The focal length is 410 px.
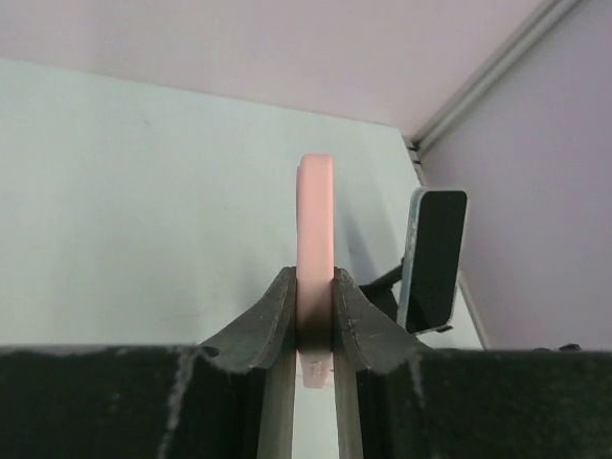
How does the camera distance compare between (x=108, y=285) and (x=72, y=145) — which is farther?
(x=72, y=145)

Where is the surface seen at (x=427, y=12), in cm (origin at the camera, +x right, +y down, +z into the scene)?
(15.5, -27.7, 51.3)

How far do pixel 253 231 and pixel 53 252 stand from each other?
0.660ft

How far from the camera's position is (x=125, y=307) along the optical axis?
15.08 inches

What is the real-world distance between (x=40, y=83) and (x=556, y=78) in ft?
2.112

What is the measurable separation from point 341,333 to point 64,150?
445mm

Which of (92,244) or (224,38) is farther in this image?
(224,38)

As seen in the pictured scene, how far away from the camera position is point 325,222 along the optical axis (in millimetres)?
134

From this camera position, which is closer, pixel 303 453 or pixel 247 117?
pixel 303 453

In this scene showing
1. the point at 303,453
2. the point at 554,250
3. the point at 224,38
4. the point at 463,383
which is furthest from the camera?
the point at 554,250

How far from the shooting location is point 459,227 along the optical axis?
41.4 cm

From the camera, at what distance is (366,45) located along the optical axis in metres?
0.543

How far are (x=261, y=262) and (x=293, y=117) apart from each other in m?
0.254

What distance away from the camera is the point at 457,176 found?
69.2 centimetres

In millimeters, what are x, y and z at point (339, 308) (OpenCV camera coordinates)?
(8, 20, 103)

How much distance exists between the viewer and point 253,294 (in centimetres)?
44.6

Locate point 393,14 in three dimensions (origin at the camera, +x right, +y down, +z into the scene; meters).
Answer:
(0.110, -0.270, 0.506)

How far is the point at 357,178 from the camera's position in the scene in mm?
609

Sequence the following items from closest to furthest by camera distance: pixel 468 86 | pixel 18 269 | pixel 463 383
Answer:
1. pixel 463 383
2. pixel 18 269
3. pixel 468 86

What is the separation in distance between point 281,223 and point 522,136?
377 millimetres

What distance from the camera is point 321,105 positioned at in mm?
630

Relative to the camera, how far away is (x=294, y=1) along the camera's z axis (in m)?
0.467

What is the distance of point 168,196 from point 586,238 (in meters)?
0.513
